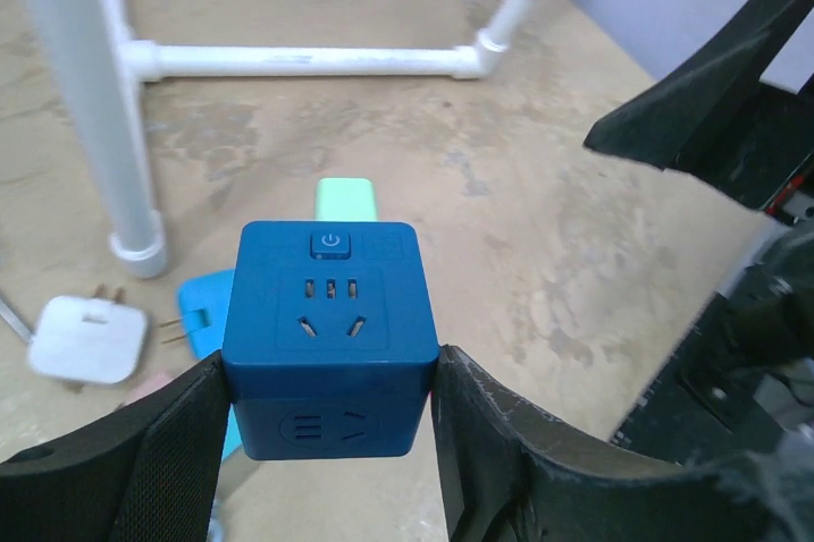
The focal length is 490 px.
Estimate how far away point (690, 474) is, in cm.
4.0
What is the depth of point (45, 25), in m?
0.164
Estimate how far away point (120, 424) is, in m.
0.087
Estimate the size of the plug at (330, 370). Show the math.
True size ≈ 7.5 cm
Edges: (330, 222), (330, 457)
Size in pixels = 457 - 222 = 235 px
